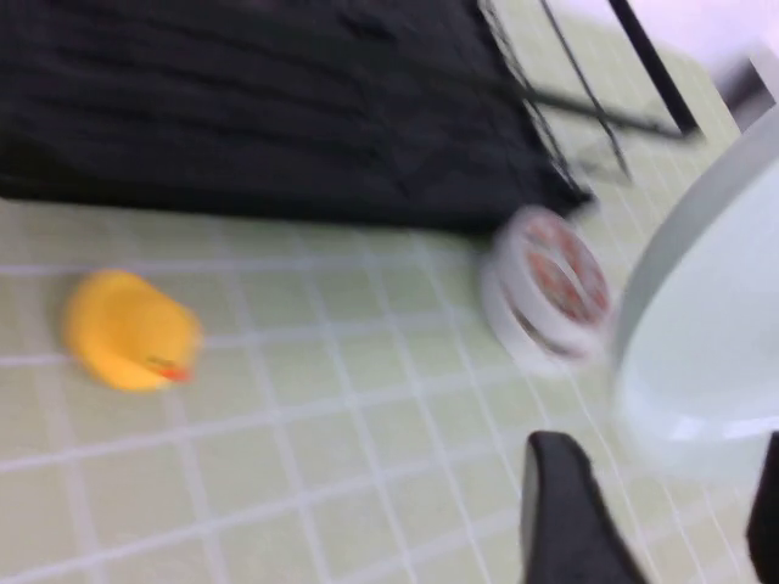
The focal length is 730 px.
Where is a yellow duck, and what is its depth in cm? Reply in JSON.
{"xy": [129, 331], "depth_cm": 29.8}
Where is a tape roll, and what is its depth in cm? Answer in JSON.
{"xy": [548, 282], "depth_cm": 51.0}
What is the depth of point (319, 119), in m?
0.461
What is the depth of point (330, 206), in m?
0.419
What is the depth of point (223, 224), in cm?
39.0
